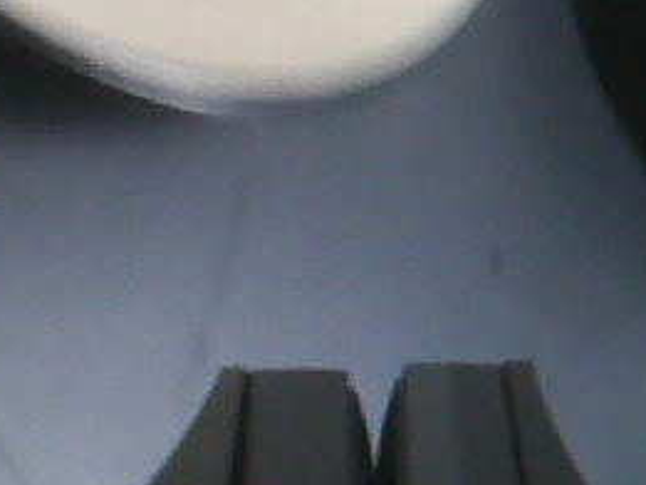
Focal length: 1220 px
Input: Can you tell if the spot at pixel (x=236, y=350) is closer to the camera than the spot at pixel (x=491, y=409)?
(a) No (b) Yes
Output: (a)
Input: Between the spot at pixel (x=60, y=50) and the spot at pixel (x=444, y=107), how far is it?
(a) 0.166 metres (b) 0.115 metres
Output: (a)
Input: In three-dimensional space, how far apart are the spot at pixel (x=632, y=263) and the spot at pixel (x=236, y=350)?
(a) 0.113 metres (b) 0.056 metres (c) 0.079 metres (d) 0.162 metres
Output: (d)
Input: Say whether the spot at pixel (x=632, y=263) is located less than 0.24 metres from the camera that shot this.
(a) Yes (b) No
Output: (b)
